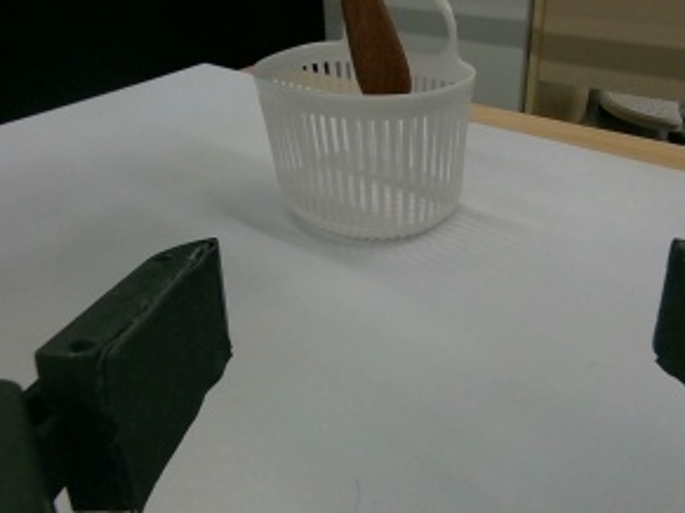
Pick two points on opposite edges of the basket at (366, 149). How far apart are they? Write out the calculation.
True size ≈ 12.4 cm
Edge pixels: (269, 132), (471, 87)
Size in the image = √((471 - 269)² + (132 - 87)²) = 207 px
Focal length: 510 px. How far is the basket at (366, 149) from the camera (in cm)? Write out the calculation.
Depth = focal length · true size / size in the image = 510 · 12.4 / 207 = 30.6 cm
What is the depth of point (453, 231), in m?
0.33
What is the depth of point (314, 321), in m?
0.26
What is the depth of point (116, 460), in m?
0.06
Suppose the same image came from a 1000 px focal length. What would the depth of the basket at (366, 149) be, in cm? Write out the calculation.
Depth = focal length · true size / size in the image = 1000 · 12.4 / 207 = 59.9 cm
